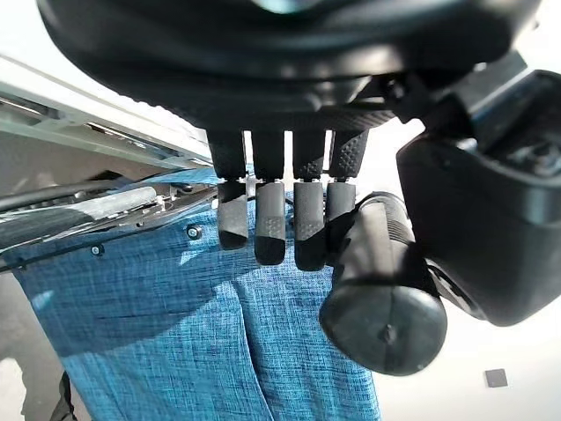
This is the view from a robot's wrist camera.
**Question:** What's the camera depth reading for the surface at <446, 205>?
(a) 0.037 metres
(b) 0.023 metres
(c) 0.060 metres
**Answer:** c

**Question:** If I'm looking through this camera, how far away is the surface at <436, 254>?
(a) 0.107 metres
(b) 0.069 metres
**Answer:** b

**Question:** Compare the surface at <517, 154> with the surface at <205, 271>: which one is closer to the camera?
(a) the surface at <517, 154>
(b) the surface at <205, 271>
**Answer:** a

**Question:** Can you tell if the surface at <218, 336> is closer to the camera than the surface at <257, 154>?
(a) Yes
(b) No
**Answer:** b

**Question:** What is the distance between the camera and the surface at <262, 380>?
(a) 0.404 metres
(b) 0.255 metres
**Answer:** b

